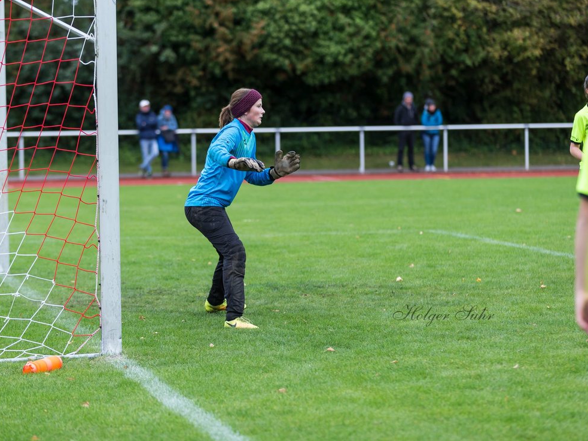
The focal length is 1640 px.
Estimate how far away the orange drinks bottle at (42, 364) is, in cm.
1010.2
